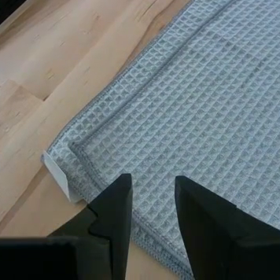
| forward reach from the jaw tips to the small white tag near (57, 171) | 8 centimetres |
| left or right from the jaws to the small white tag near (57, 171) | Left |
